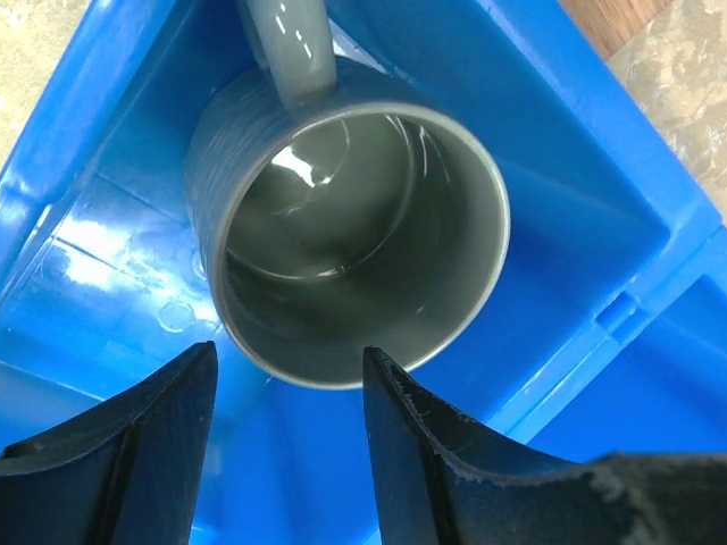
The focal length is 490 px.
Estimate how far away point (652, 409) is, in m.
0.253
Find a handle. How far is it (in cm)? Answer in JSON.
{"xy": [287, 23], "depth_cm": 10.7}
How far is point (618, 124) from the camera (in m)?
0.112
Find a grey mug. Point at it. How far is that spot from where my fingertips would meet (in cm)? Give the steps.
Where the fingertips would meet: pixel (288, 356), depth ≈ 14.8 cm
Grey mug: pixel (348, 195), depth ≈ 21.0 cm
Ahead = object depth − fingertip depth = 21.0 − 14.8 = 6.2 cm
Right of the fingertips ≈ 2.2 cm
Down from the fingertips ≈ -5.8 cm
Straight-line distance = √(ahead² + right² + down²) = √(6.2² + 2.2² + (-5.8)²) = 8.8 cm
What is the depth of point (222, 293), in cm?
13.1
